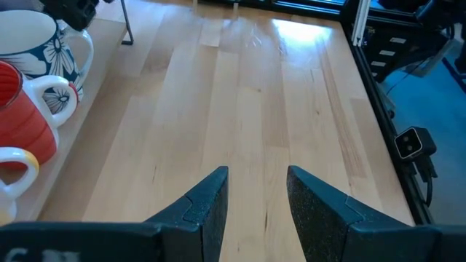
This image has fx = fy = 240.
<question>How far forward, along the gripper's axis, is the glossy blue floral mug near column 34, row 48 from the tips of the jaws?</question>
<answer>16.4 cm</answer>
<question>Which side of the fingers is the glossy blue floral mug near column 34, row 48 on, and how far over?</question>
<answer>Left by 22.1 cm</answer>
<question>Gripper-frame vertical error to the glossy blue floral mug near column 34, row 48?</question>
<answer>Up by 5.6 cm</answer>
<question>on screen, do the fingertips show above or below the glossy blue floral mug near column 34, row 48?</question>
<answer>Below</answer>
